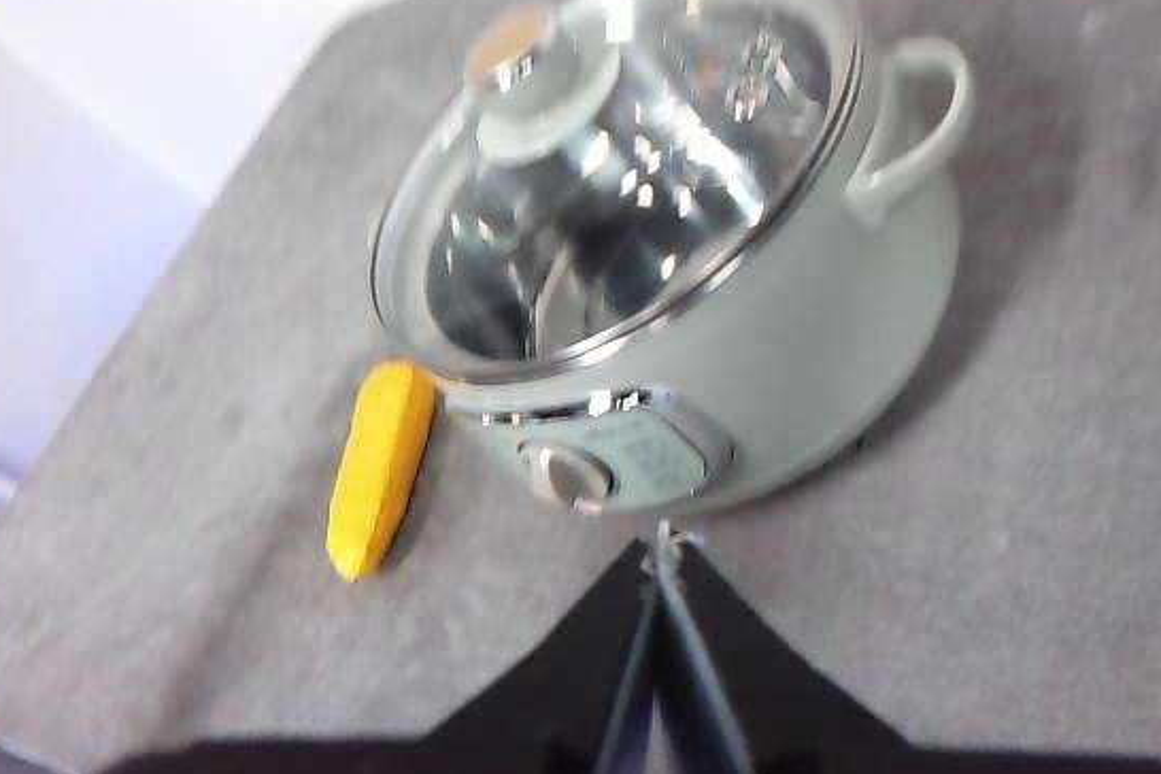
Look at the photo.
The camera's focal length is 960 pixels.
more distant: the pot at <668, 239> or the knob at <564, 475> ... the pot
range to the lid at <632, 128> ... 48.4 centimeters
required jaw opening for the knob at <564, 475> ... 3.8 centimeters
